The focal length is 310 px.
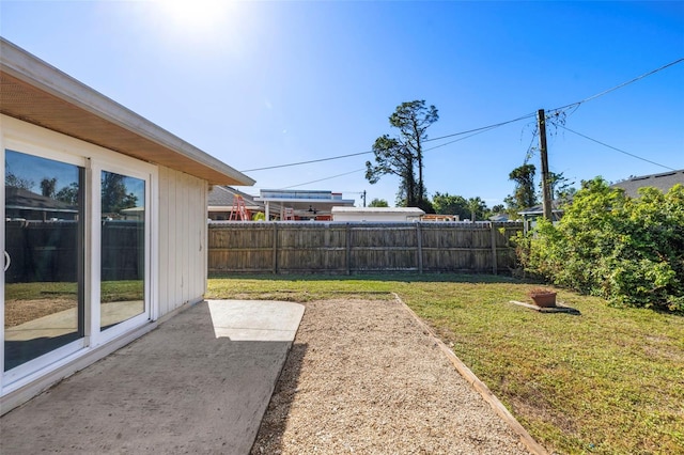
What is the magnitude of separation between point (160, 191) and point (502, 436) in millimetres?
4616

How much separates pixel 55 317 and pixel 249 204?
15191 mm

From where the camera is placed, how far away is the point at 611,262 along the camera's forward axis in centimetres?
617

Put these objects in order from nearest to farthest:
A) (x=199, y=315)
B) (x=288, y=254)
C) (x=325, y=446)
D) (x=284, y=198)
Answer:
(x=325, y=446) < (x=199, y=315) < (x=288, y=254) < (x=284, y=198)

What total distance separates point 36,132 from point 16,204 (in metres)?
0.60

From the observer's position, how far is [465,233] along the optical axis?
9984mm

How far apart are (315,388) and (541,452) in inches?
62.6

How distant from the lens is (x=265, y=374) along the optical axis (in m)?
2.80

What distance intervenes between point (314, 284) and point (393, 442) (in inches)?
239

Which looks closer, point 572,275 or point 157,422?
point 157,422

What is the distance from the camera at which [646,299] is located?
5.62 metres

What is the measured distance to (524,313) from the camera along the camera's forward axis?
5.17m

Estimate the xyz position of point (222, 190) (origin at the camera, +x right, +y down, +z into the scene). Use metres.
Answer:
(-7.20, -2.23, 18.80)

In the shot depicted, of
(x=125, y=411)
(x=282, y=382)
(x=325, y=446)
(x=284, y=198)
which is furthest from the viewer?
(x=284, y=198)

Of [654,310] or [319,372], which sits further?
[654,310]

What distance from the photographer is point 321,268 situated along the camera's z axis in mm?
9977

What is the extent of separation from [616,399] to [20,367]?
15.1 ft

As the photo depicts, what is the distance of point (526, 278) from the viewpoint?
8.85 metres

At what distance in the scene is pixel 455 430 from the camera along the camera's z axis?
6.63 feet

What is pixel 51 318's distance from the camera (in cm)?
271

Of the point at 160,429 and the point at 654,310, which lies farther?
the point at 654,310

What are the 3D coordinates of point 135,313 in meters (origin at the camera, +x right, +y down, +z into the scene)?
(-2.54, 1.06, 3.82)

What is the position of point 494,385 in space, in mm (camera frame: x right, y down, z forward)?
(1308, 1354, 2674)
